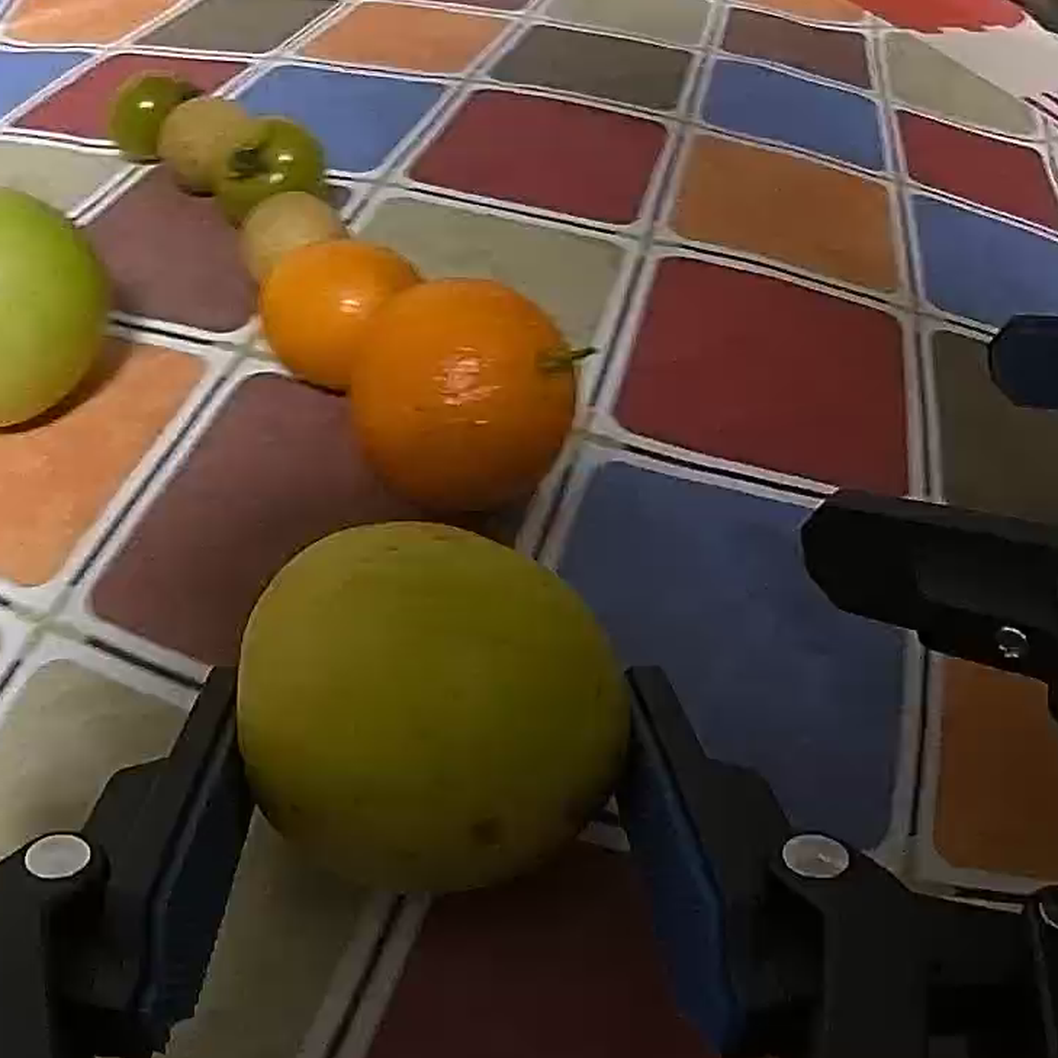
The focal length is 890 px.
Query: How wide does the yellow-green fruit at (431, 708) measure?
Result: around 1.8 inches
